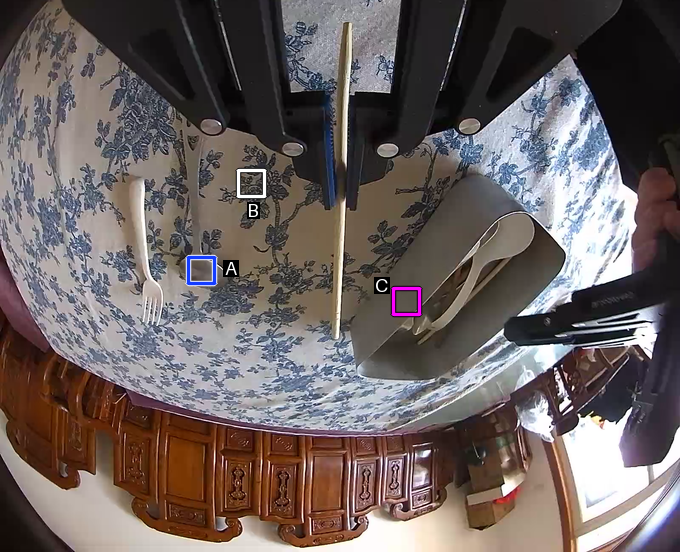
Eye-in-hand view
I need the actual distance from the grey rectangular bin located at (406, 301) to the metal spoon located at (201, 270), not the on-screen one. 17 centimetres
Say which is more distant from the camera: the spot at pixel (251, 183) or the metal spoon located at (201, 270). the metal spoon located at (201, 270)
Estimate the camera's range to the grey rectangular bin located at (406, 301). 19 centimetres
